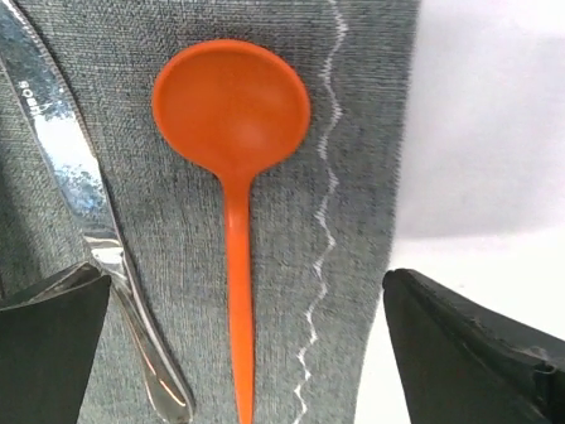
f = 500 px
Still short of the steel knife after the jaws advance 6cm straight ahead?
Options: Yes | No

No

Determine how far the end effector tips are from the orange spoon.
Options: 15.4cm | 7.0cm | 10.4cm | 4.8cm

4.8cm

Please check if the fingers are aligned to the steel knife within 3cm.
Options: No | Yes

No

